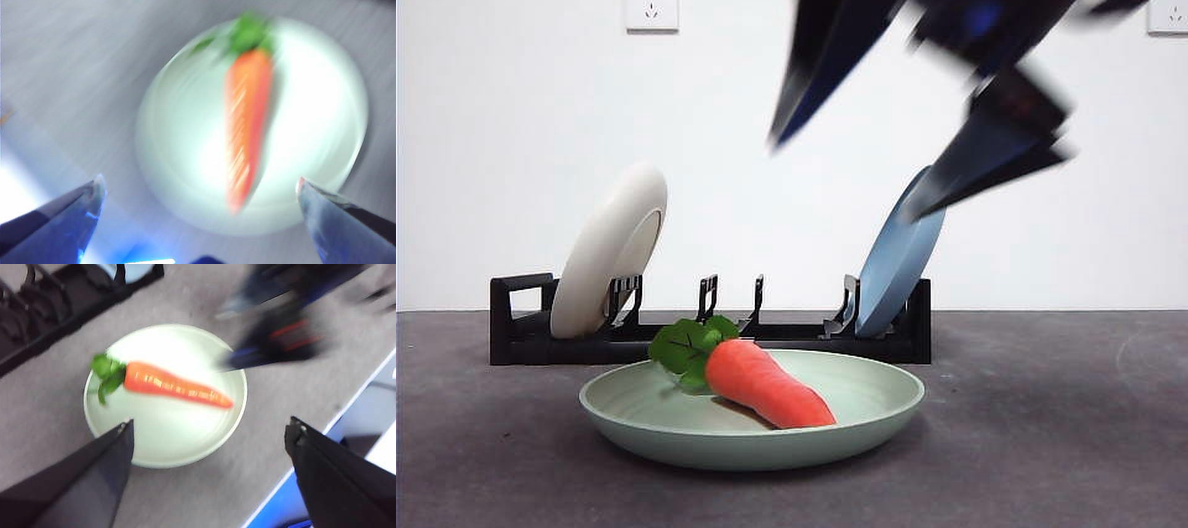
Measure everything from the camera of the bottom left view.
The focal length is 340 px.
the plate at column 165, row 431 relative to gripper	Left 56 millimetres, then down 155 millimetres, then forward 243 millimetres.
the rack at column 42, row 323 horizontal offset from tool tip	Left 239 millimetres.
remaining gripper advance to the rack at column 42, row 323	356 millimetres.
